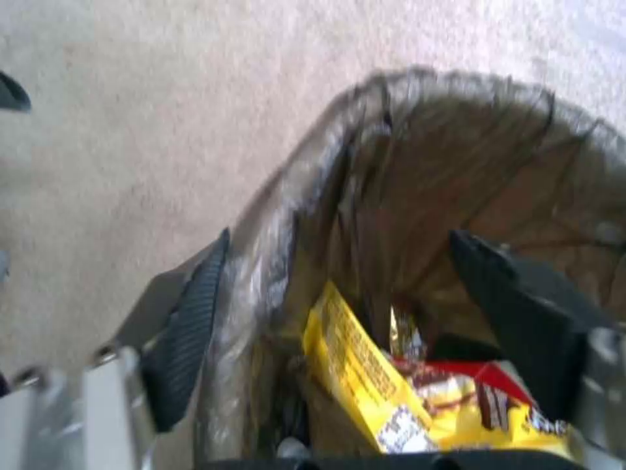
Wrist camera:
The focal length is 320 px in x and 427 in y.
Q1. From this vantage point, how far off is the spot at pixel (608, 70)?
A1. 62.1 cm

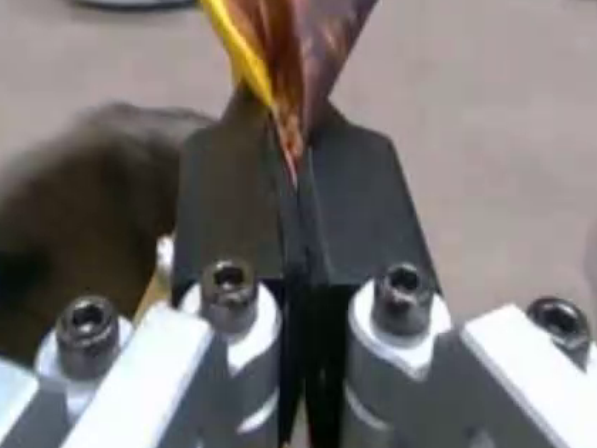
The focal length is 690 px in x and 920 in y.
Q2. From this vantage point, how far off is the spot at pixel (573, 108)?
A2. 138.6 cm

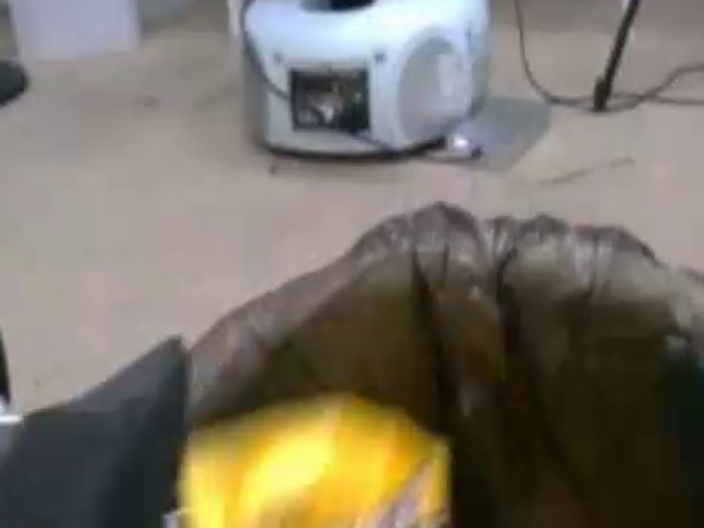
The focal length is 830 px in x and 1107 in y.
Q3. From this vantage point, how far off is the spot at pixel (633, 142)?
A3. 167.9 cm

